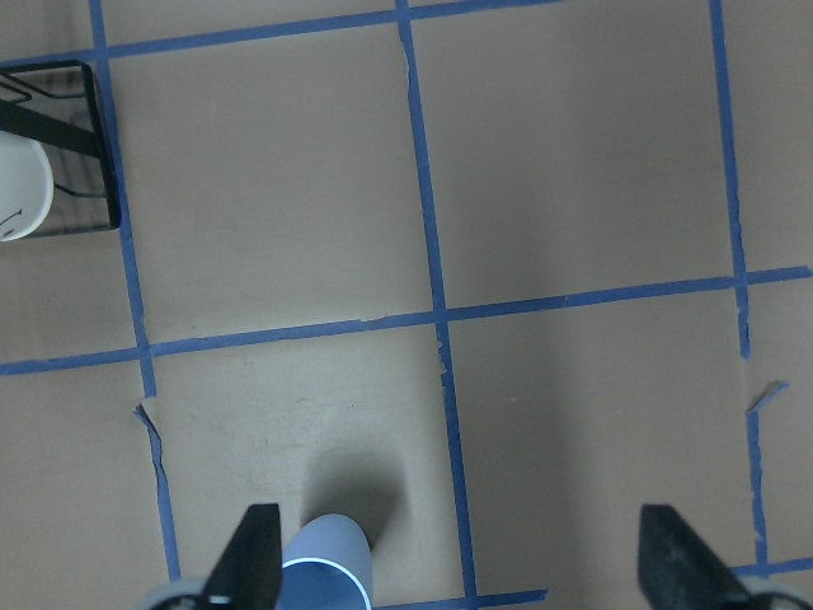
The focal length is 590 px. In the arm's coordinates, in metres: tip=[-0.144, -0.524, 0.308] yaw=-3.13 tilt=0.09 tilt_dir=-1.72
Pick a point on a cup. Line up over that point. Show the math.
Cup: pixel (343, 542)
Where the gripper would land: (423, 370)
Offset right in the image: about -0.062 m
Offset up in the image: about -0.116 m
Image right, in the arm's axes = (cos(yaw), sin(yaw)) = (cos(-3.13), sin(-3.13)) = (-1.000, -0.012)
Image up, in the arm's axes = (-sin(yaw), cos(yaw)) = (0.012, -1.000)
Move = offset right * image right + offset up * image up = -0.062 * (-1.000, -0.012) + (-0.116) * (0.012, -1.000) = (0.061, 0.117) m
New position = tip + move = (-0.144, -0.524) + (0.061, 0.117) = (-0.083, -0.407) m
Length of the move = sqrt(0.061^2 + 0.117^2) = 0.132 m
Lined up before the move (within 0.02 m)? 0.132 >= 0.02, so no
